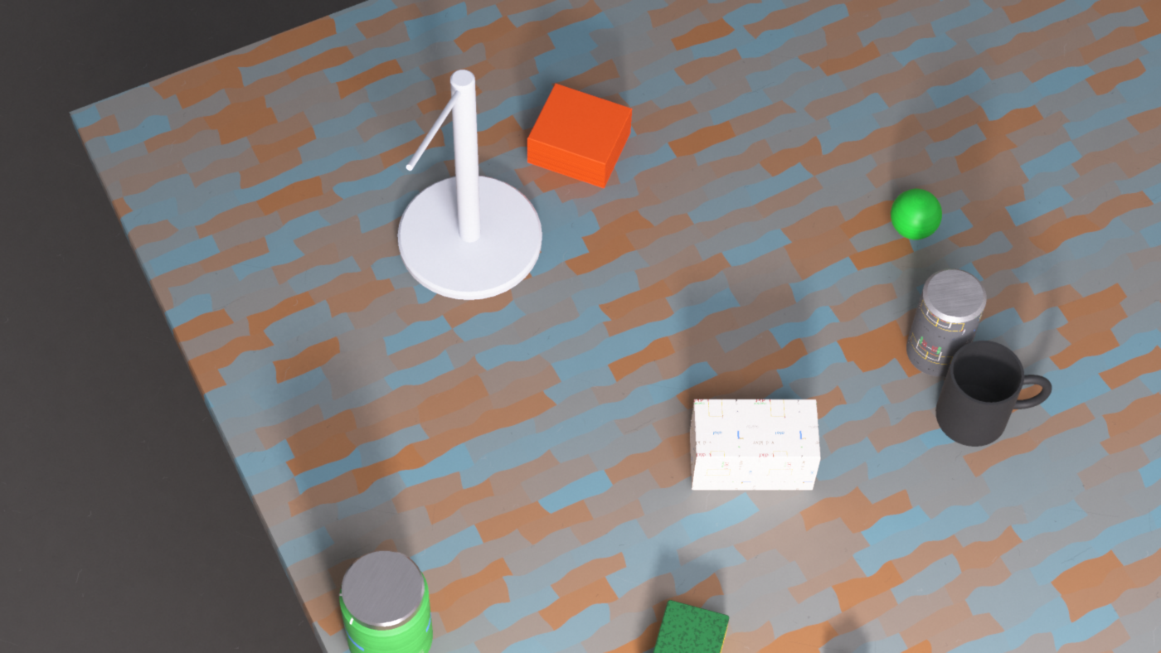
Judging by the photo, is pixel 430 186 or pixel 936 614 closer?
pixel 936 614

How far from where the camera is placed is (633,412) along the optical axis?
2259 mm

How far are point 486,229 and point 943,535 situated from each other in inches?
23.62

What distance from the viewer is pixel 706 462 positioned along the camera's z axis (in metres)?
2.160

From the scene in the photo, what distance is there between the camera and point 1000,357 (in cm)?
221.7

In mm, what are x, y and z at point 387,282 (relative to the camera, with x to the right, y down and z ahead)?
(-212, -48, 2335)

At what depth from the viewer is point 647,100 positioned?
2.468m

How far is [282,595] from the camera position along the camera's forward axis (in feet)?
10.245

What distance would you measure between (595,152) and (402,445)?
1.322 feet

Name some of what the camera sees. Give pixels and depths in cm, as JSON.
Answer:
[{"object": "box", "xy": [754, 444], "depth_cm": 215.8}, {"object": "can", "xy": [944, 320], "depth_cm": 218.7}]

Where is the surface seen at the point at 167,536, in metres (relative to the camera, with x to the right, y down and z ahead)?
(-0.616, 0.313, 3.167)

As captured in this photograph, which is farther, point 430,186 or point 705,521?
point 430,186

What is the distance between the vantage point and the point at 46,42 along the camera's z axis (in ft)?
11.914

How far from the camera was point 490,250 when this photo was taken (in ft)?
7.686

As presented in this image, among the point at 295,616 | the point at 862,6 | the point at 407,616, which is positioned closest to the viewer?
the point at 407,616

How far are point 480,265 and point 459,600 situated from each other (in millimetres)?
391

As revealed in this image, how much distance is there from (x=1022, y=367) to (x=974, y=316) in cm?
7.2

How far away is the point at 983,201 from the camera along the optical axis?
2.405 meters
